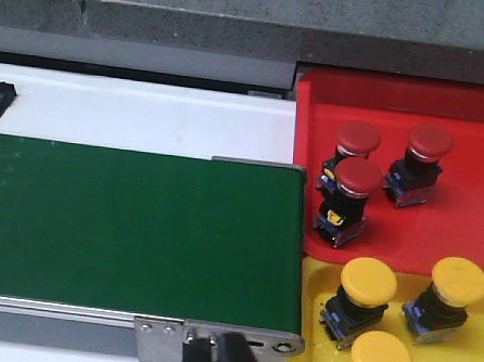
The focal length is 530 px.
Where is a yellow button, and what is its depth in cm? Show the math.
Location: (382, 361)
Edge pixels: (352, 360), (411, 360)
Apparent size = 411 - 352 = 59 px
True size: about 3.6 cm
Distance = focal length * true size / apparent size = 530 * 3.6 / 59 = 32.3 cm
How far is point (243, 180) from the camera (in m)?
0.43
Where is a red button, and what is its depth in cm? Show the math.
Location: (358, 137)
Edge pixels: (338, 137), (379, 137)
Apparent size = 379 - 338 = 41 px
True size: about 3.5 cm
Distance = focal length * true size / apparent size = 530 * 3.5 / 41 = 45.2 cm
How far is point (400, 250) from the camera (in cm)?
47.6
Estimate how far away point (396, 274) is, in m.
0.43
